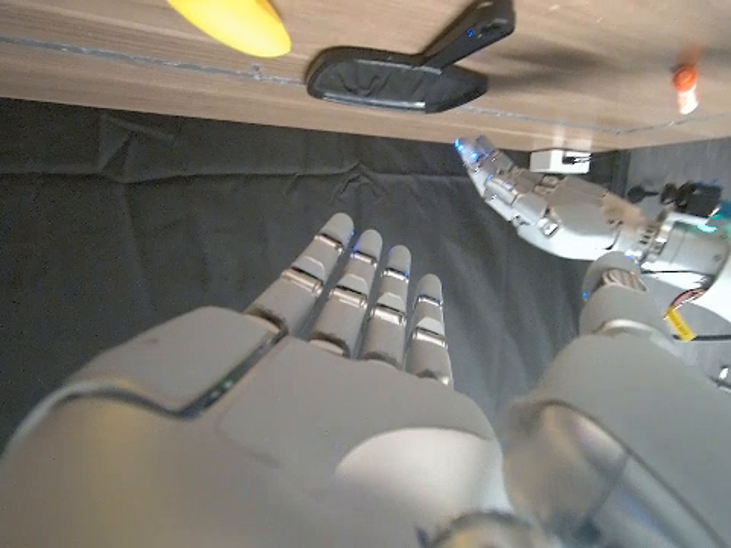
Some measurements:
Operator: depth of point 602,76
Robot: 34.0 cm
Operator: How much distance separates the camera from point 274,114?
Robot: 57.1 cm
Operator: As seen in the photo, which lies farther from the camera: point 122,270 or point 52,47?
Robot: Point 122,270
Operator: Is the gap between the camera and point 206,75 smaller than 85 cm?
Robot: Yes
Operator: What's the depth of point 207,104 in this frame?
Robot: 52.0 cm
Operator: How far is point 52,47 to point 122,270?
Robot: 36.2 cm
